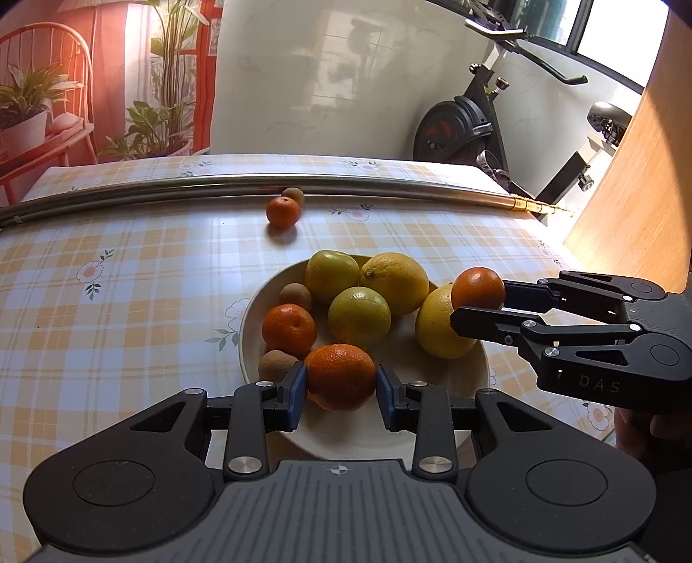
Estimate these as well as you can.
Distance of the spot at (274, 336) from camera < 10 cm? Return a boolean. False
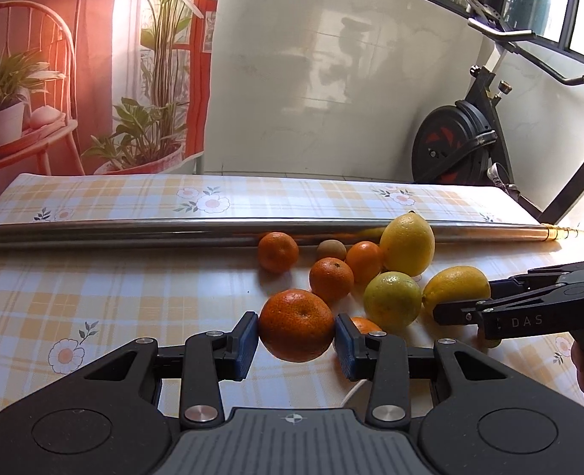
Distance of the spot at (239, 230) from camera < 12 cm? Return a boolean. False
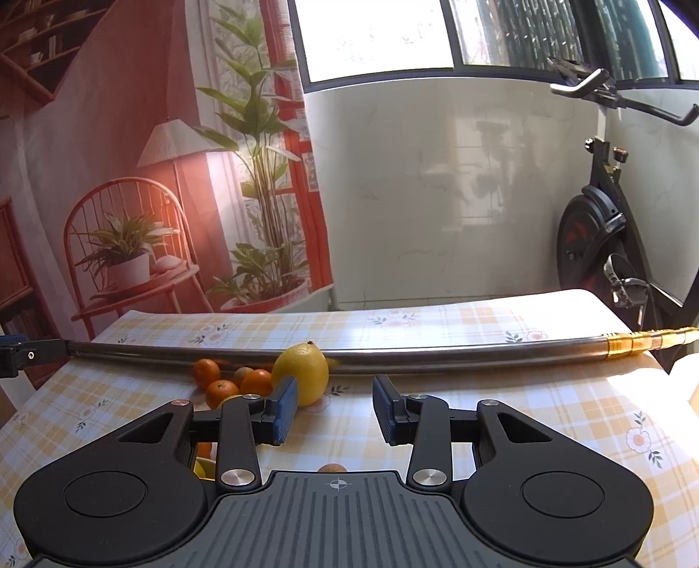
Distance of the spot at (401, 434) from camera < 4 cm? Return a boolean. False
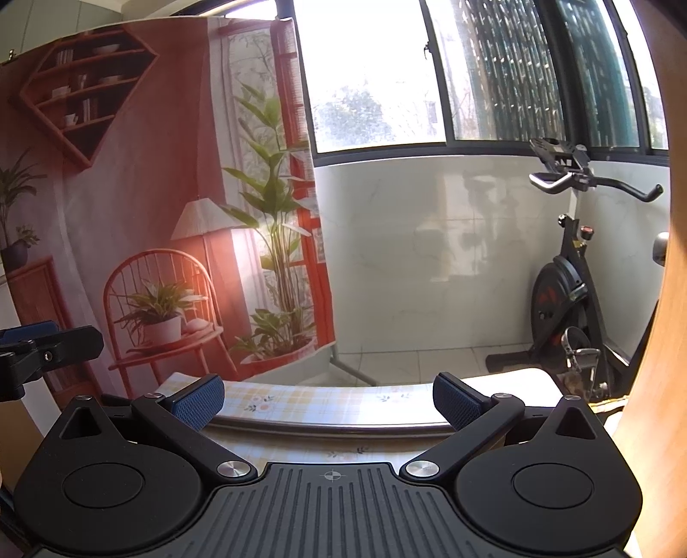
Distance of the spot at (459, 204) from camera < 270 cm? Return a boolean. True
